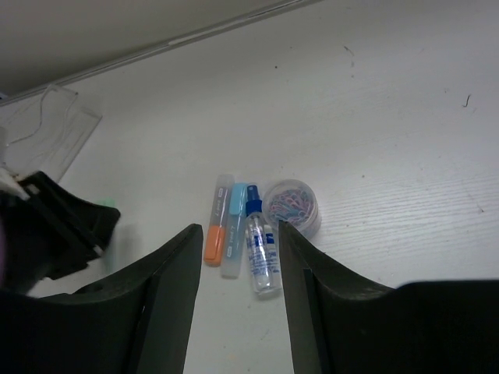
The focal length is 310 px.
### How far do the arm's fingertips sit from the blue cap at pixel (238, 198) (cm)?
Approx. 23.9 cm

